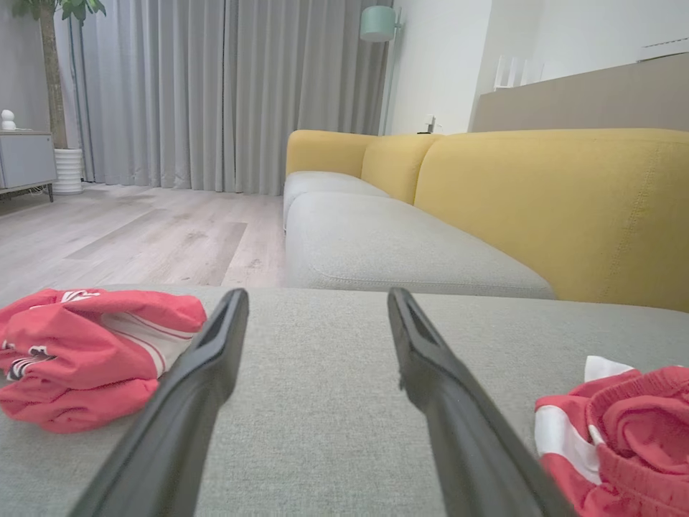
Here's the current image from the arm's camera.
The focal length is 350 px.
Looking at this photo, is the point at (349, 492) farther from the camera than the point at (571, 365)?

nope

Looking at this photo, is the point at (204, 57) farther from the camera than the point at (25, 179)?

yep

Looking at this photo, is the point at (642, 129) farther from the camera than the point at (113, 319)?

yep

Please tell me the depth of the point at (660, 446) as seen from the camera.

21.6 cm

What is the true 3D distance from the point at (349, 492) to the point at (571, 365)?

28.1 cm

